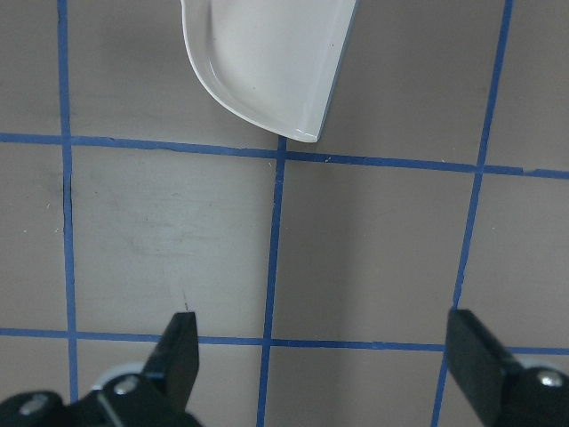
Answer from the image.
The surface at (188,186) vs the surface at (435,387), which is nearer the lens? surface at (188,186)
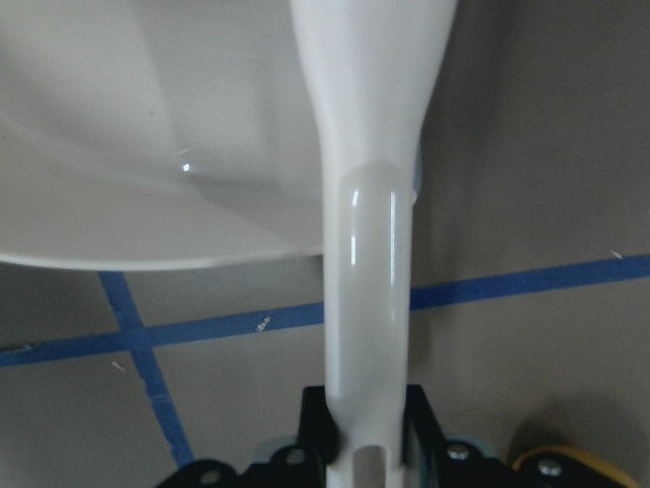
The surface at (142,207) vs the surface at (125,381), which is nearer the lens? surface at (142,207)
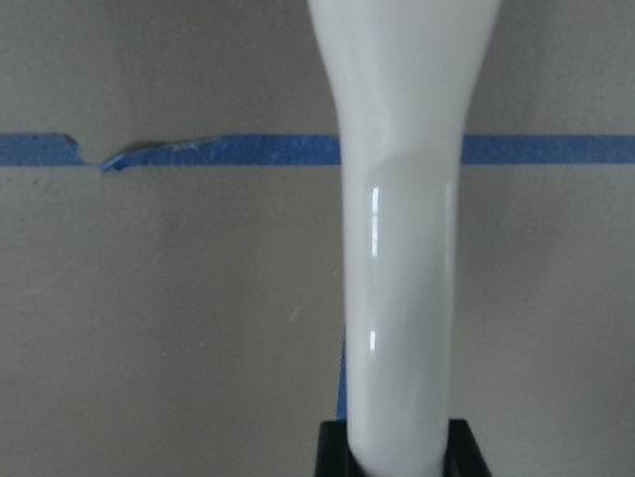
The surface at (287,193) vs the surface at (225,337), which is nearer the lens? surface at (287,193)
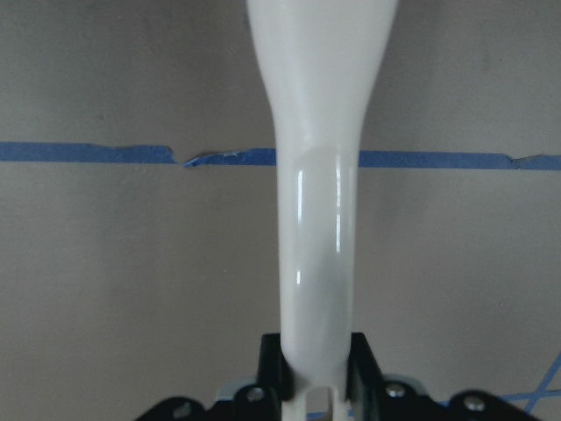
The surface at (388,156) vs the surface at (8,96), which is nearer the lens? surface at (8,96)
